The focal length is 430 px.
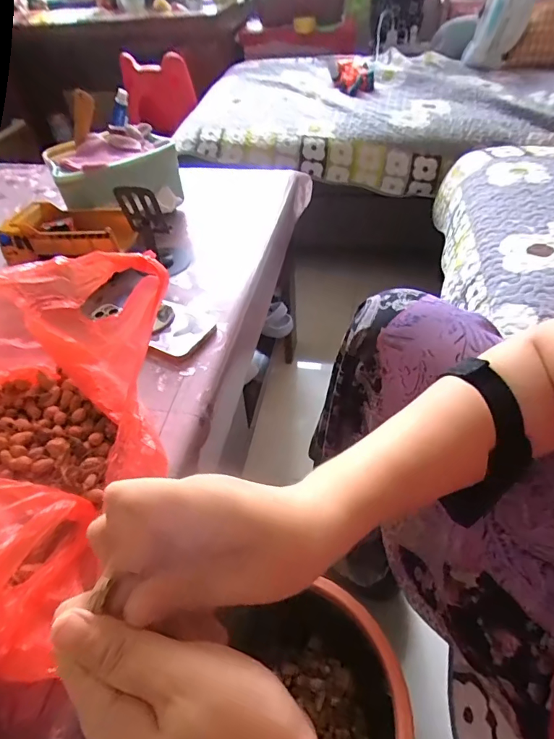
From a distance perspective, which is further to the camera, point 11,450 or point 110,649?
point 11,450

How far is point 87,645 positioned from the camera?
0.165 metres

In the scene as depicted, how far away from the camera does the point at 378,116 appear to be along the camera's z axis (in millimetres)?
1201

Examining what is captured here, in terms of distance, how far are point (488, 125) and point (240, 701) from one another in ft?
4.371

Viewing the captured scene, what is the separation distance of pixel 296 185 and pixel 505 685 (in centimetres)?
84.2

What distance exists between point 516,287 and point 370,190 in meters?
0.672

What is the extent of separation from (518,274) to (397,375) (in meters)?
0.386

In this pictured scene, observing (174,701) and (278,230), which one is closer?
(174,701)

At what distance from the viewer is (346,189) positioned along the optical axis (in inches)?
47.14

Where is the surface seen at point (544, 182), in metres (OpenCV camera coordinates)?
(0.510, -0.356, 0.819)

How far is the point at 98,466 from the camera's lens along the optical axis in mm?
397

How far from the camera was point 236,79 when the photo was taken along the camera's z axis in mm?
1509

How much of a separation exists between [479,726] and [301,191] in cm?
88.1

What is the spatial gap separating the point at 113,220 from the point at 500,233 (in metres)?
0.631

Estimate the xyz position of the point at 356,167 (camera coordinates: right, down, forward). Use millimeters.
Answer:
(215, -545, 1161)

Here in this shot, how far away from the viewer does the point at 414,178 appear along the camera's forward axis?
3.763ft

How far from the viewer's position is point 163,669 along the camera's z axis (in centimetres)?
16.4

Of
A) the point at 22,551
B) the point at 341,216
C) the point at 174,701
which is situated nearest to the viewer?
the point at 174,701

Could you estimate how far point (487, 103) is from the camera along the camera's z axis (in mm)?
1187

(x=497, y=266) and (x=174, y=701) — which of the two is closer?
(x=174, y=701)

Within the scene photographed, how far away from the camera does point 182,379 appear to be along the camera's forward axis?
0.498 meters

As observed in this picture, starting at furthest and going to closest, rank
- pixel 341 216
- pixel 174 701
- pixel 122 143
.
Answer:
pixel 341 216
pixel 122 143
pixel 174 701

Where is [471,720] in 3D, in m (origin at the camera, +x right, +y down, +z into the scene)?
(0.192, 0.346, 0.424)
